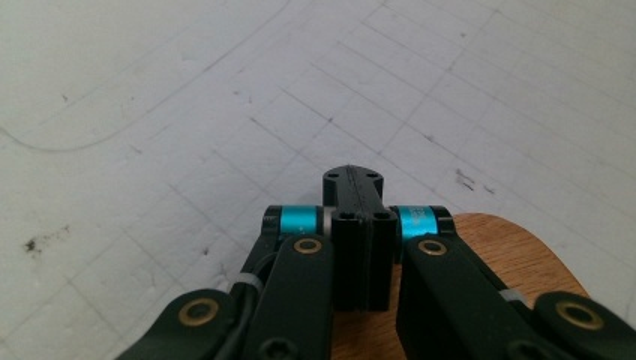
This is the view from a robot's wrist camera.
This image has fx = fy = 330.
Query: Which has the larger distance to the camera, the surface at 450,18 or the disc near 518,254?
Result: the surface at 450,18
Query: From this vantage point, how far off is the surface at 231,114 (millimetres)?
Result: 129 mm
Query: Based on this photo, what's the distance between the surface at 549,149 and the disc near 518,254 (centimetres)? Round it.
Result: 6 cm
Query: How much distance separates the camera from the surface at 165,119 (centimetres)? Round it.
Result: 13 cm
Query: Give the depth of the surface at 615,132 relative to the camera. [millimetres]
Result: 140 mm
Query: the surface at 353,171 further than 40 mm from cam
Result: yes
